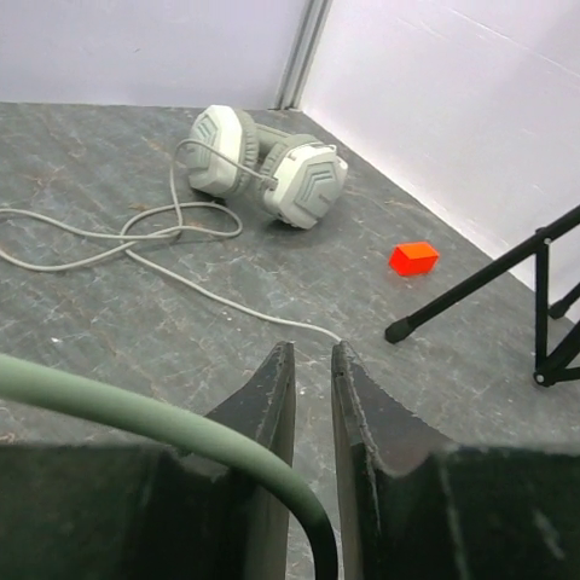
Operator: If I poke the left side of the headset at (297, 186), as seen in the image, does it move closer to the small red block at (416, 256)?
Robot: Yes
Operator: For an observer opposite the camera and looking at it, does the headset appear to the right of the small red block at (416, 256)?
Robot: Yes
